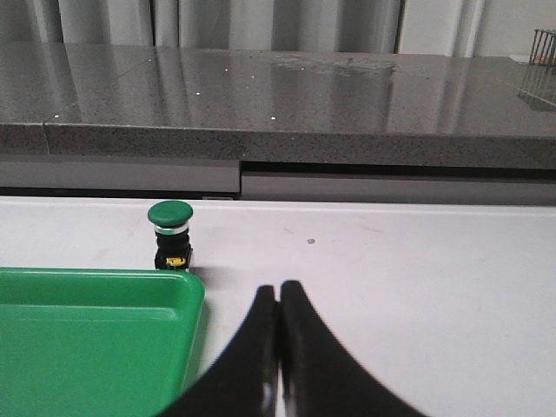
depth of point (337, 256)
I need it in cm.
Around 45.3 centimeters.
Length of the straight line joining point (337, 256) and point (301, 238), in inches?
Straight line: 1.9 inches.
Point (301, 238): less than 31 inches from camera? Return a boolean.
true
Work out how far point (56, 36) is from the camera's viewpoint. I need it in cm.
The camera is 106.4 centimeters from point (56, 36).
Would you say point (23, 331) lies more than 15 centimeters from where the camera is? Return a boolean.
true
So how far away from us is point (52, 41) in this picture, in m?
I'd estimate 1.060 meters.
